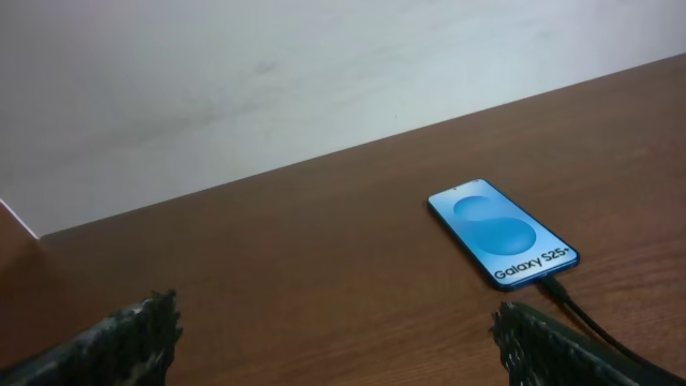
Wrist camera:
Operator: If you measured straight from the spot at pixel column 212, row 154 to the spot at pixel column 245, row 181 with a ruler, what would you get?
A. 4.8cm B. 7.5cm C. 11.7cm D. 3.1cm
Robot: B
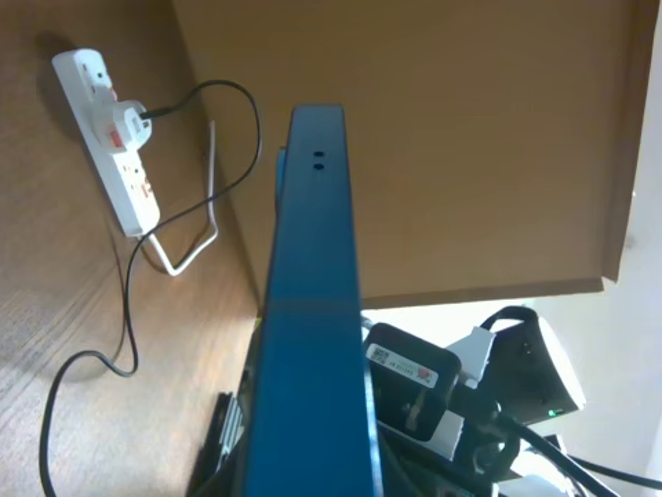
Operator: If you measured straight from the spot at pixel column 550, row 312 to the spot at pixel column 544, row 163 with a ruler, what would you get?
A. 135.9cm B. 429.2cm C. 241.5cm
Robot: C
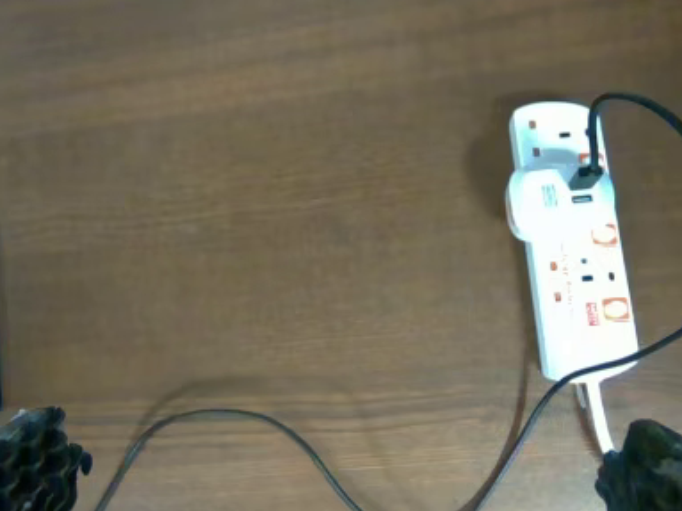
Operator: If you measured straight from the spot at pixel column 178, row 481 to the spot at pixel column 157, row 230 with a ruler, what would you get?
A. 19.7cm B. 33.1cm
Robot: A
